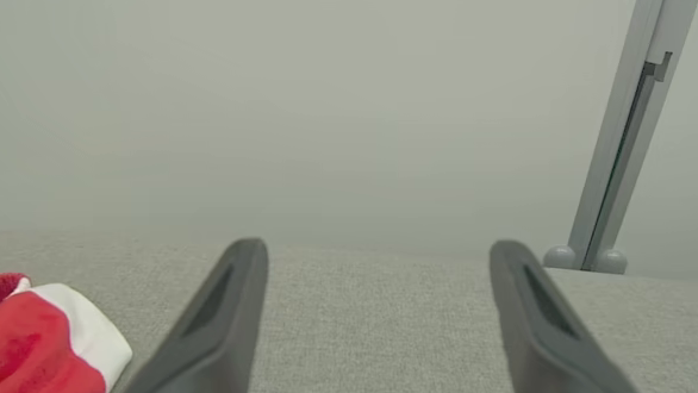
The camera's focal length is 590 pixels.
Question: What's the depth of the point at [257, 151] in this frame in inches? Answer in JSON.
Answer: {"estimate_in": 28.7}

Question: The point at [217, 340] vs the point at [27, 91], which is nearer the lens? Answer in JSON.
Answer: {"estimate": "point at [217, 340]"}

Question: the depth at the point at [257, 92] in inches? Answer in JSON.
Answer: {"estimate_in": 27.5}

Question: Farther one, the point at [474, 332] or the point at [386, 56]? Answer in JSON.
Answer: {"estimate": "point at [386, 56]"}

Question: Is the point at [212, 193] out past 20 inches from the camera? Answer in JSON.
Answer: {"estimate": true}

